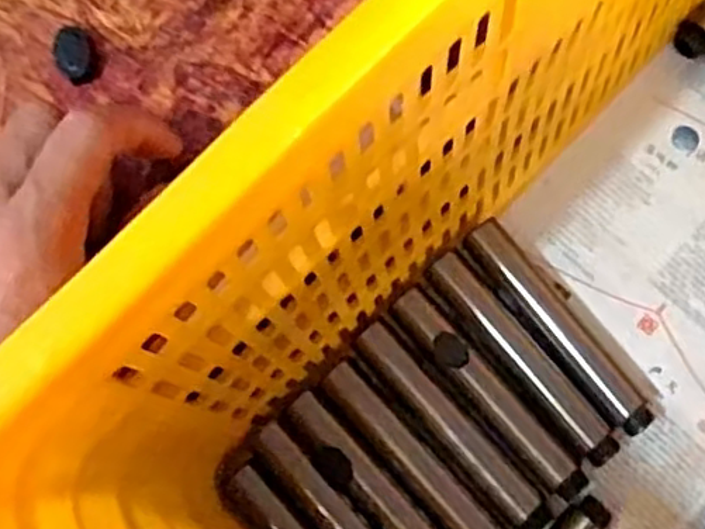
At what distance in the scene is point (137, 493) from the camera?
1.237 feet

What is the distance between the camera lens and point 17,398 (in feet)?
0.788

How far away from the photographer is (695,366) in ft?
1.673

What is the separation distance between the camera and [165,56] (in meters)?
0.345

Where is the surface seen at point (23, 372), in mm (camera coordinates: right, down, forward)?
(-90, 29, 243)

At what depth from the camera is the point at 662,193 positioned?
0.534m

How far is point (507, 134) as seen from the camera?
451 millimetres

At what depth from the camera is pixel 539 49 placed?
375 mm

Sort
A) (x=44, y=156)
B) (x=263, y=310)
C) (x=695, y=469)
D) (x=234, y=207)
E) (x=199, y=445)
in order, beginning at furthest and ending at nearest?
1. (x=695, y=469)
2. (x=199, y=445)
3. (x=263, y=310)
4. (x=44, y=156)
5. (x=234, y=207)

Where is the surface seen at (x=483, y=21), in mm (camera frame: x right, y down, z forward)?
(46, -84, 296)

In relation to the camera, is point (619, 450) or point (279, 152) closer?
point (279, 152)

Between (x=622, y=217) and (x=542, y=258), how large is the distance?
0.058 meters

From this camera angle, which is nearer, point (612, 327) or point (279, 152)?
point (279, 152)

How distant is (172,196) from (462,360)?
29.2 centimetres

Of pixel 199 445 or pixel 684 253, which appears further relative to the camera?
pixel 684 253

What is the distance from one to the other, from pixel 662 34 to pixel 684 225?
122 mm

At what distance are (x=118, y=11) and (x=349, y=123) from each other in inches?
5.16

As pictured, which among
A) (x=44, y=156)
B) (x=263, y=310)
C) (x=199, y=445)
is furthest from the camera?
(x=199, y=445)

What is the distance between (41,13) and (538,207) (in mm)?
311

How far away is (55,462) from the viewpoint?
28.4cm

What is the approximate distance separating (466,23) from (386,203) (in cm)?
11.2

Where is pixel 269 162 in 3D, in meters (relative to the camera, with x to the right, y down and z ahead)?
(-0.024, -0.030, 0.254)

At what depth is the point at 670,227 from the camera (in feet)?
1.735
